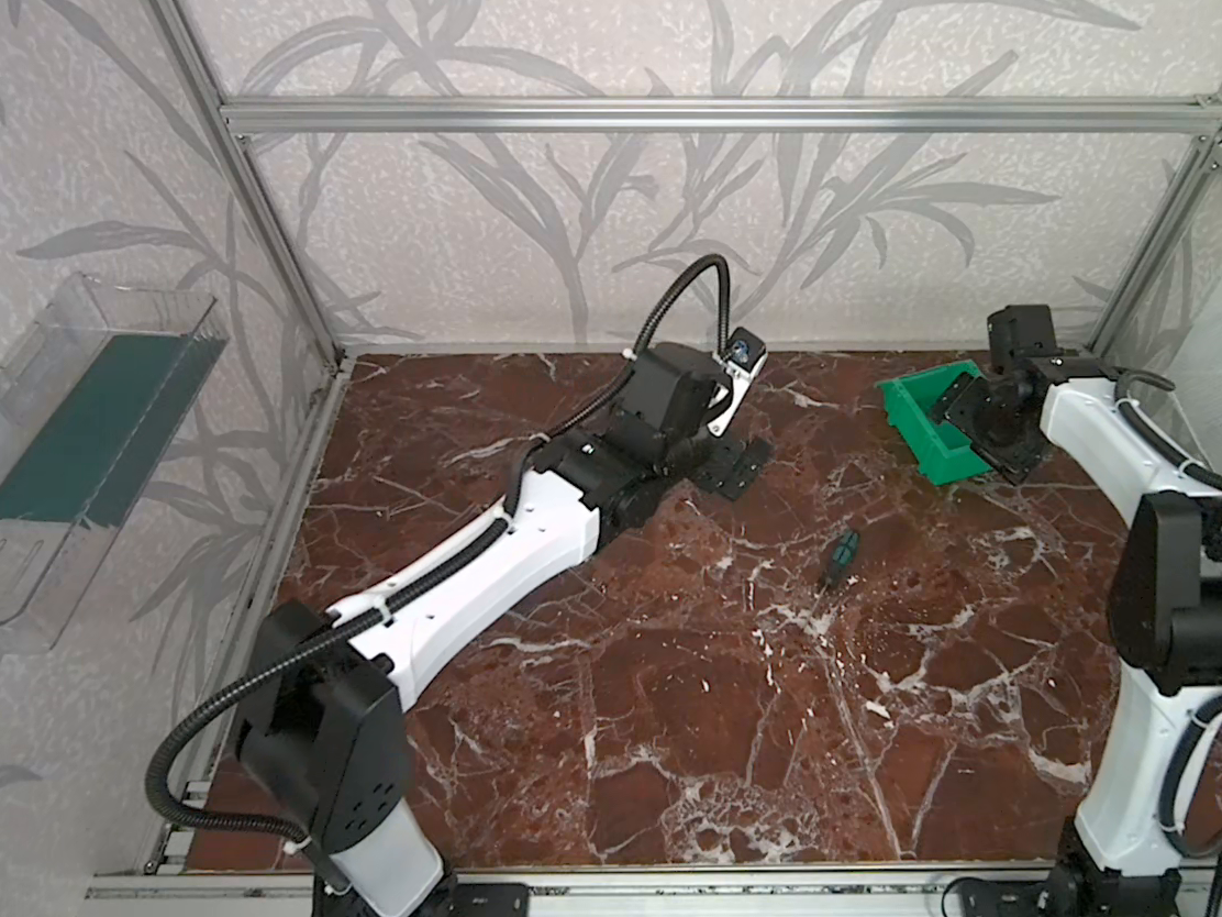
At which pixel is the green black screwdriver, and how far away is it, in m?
(848, 548), 0.997 m
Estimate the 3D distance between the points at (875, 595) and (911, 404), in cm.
26.2
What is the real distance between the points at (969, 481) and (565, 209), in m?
0.657
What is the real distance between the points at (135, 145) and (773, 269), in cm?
78.3
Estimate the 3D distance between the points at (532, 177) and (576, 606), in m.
0.549
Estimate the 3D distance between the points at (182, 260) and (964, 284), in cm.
103.2
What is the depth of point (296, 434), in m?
1.196
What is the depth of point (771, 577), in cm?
99.2
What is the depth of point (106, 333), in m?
0.801
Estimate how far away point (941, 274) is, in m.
1.189
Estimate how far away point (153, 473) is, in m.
0.691
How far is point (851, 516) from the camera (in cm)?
105.0
